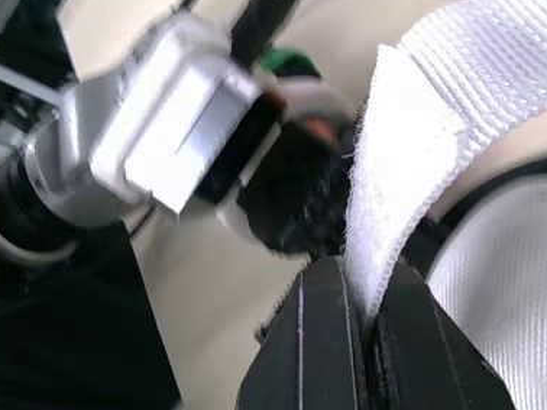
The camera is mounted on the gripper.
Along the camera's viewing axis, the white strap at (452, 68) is 7.9 centimetres out.
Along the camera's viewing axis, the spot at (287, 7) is 16.8 centimetres out.
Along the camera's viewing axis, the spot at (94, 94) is 23.6 centimetres out.
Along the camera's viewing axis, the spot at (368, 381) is 6.9 centimetres out.
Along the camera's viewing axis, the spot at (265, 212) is 17.6 centimetres out.
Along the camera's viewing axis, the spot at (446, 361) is 6.6 centimetres out.
